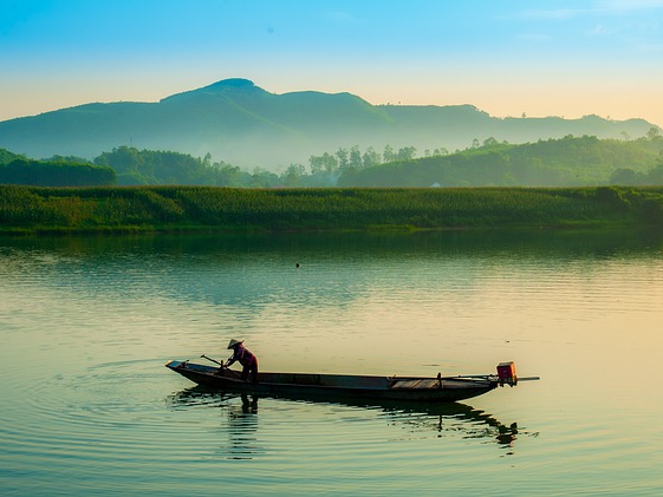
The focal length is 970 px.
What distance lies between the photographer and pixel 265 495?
915 inches

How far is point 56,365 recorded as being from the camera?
36730 millimetres

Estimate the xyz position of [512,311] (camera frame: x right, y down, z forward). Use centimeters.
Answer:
(952, 330, 5095)

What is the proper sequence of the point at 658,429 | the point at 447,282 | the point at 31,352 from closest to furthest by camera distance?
the point at 658,429 < the point at 31,352 < the point at 447,282

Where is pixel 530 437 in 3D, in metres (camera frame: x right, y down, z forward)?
(5.77, 5.50, 28.14)

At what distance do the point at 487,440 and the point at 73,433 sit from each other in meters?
12.0

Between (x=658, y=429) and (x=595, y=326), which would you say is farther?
(x=595, y=326)

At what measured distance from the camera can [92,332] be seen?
4363cm

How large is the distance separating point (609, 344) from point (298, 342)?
44.2 feet

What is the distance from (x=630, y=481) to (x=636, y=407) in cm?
750

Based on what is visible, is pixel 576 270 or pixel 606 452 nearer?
pixel 606 452

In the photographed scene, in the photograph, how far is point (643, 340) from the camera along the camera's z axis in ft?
141

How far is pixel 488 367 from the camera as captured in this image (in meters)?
36.8

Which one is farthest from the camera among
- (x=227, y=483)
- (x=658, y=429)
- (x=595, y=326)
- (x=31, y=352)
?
(x=595, y=326)

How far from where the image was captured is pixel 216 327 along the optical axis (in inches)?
1760

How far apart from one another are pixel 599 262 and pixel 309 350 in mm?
43880

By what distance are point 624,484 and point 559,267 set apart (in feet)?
165

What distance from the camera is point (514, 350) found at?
40406 millimetres

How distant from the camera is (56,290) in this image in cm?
5806

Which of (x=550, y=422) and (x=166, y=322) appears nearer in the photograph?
(x=550, y=422)

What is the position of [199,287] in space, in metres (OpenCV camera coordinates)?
(-8.21, 2.42, 59.87)

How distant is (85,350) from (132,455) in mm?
14366

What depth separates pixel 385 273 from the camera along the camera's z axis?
69283mm
